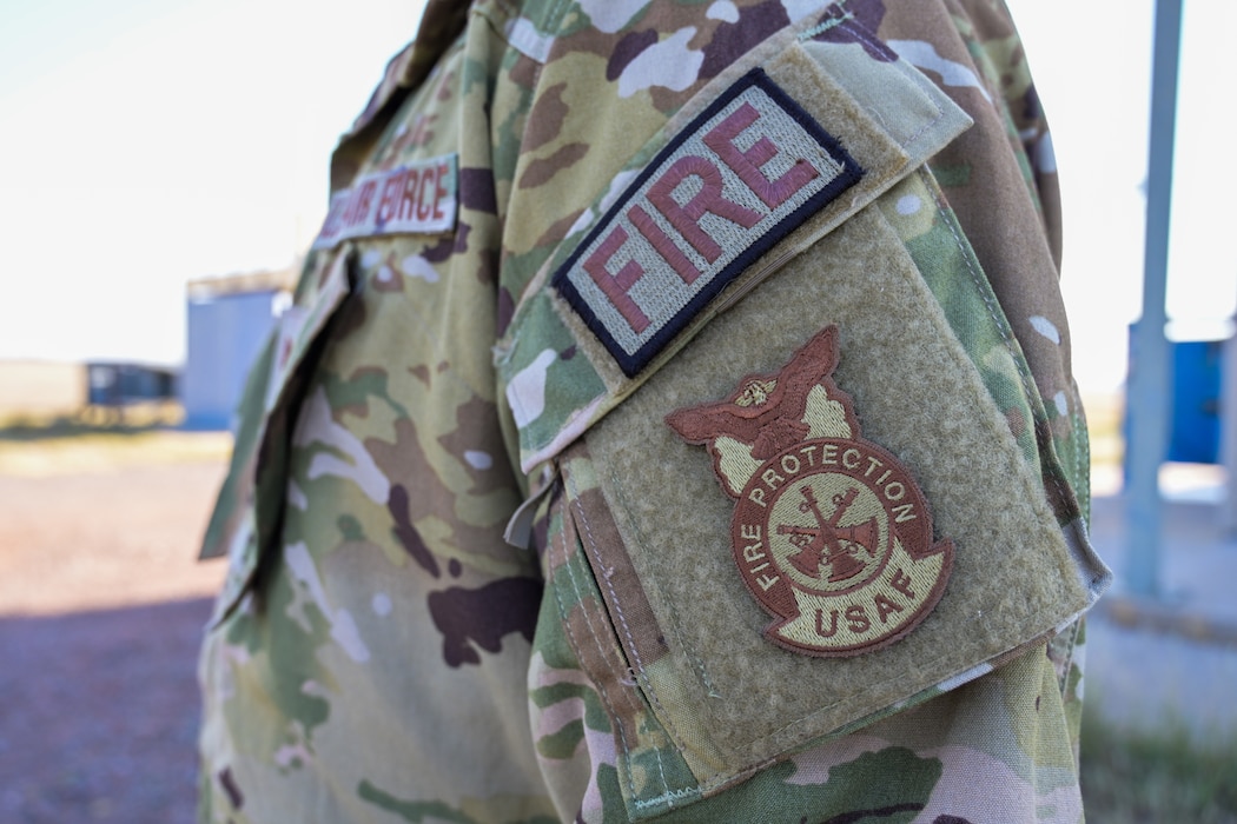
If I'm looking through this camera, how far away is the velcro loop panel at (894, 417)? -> 28.4 cm
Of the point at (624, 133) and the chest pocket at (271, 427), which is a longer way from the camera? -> the chest pocket at (271, 427)
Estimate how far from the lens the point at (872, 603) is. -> 27.9 cm
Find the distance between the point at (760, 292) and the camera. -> 30.4 cm
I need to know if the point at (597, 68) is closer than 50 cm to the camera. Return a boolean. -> true
